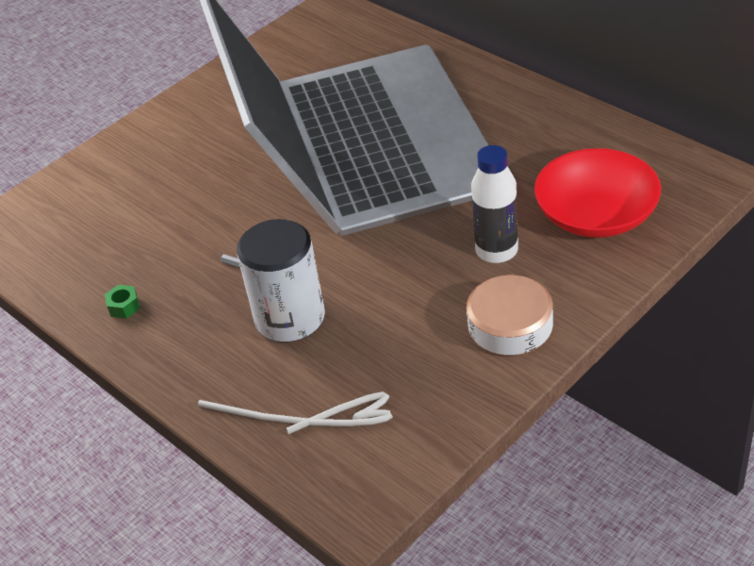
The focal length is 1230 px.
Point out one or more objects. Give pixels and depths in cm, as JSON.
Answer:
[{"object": "nut", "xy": [120, 296], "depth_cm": 132.0}, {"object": "bottle", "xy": [494, 207], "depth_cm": 125.2}]

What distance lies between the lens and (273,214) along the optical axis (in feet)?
4.595

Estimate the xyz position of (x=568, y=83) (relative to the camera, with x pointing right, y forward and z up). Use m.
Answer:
(0.244, 1.560, 0.254)

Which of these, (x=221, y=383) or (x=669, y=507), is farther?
(x=669, y=507)

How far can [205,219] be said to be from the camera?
140.7 cm

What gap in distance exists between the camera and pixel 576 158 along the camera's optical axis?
1368mm

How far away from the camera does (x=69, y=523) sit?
1.915 meters

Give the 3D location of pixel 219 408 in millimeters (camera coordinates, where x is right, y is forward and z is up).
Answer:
(-154, 1197, -123)

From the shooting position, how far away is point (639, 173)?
1.347 m

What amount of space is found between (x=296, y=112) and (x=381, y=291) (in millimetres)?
326

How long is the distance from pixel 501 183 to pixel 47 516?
1052mm

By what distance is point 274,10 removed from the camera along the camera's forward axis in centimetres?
290.2

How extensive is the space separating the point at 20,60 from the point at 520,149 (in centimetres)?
178.0

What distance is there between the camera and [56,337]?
51.07 inches

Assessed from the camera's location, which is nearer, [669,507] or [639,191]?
[639,191]

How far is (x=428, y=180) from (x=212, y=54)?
152.5 centimetres

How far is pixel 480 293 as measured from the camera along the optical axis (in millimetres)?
1229

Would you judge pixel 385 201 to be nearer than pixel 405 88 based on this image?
Yes
